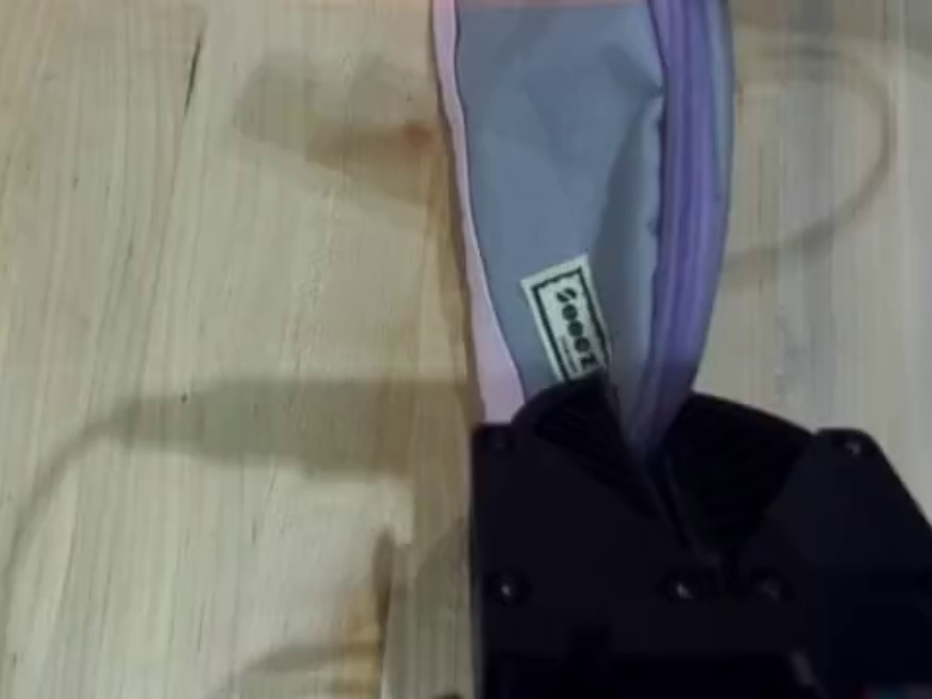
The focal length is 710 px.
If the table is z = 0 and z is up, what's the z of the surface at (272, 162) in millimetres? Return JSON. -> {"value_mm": 0}
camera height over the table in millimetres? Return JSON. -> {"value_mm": 251}
